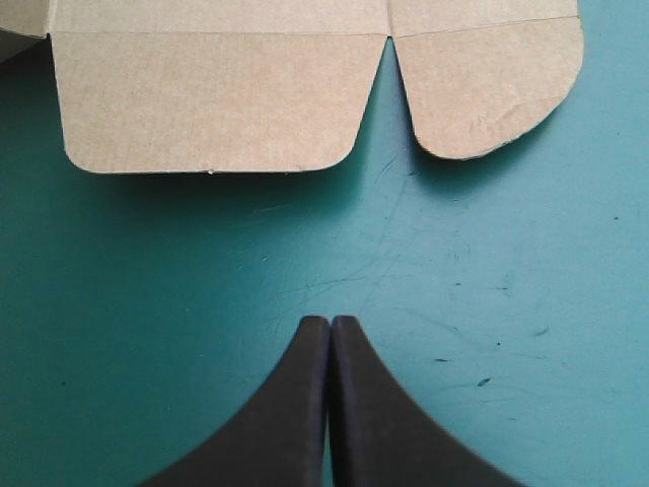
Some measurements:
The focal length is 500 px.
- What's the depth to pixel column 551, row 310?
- About 21.8 centimeters from the camera.
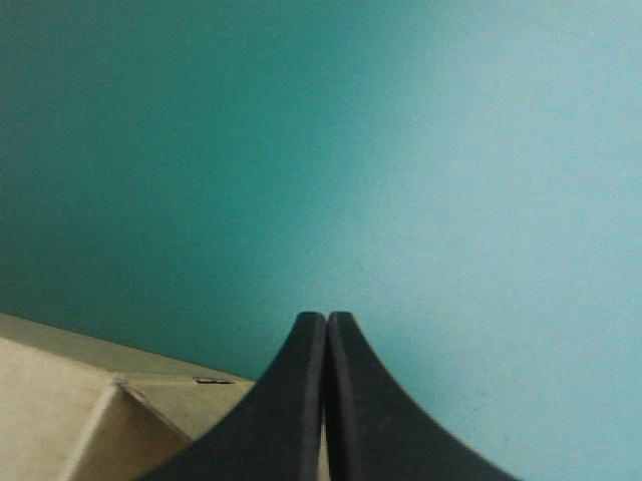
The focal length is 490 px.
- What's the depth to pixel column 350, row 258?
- About 33.2 centimeters from the camera.
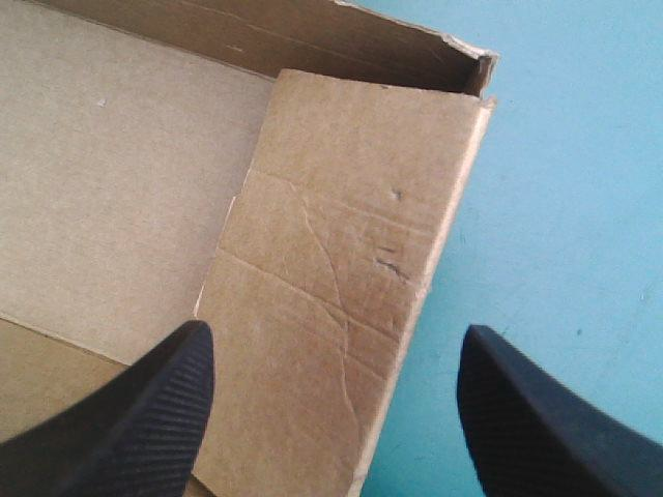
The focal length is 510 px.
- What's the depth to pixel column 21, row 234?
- About 29.0 centimeters from the camera.
